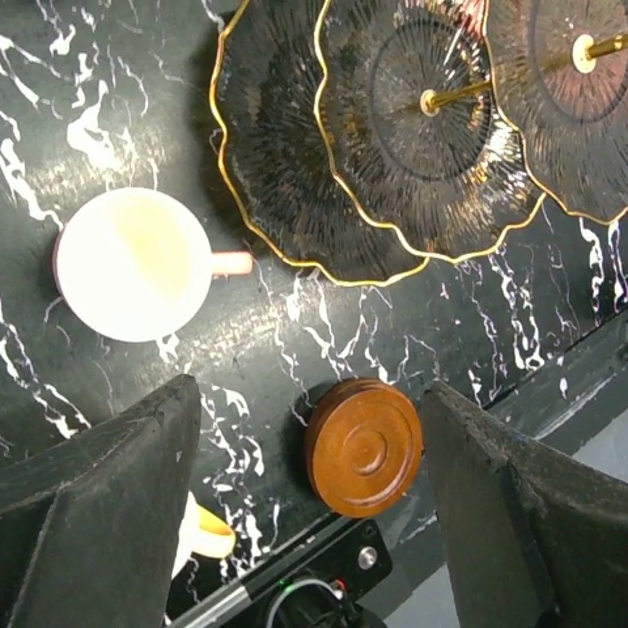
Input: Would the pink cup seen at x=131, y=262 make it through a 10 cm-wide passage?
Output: yep
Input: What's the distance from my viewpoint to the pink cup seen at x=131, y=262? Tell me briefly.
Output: The range from the camera to the pink cup seen at x=131, y=262 is 12.1 in.
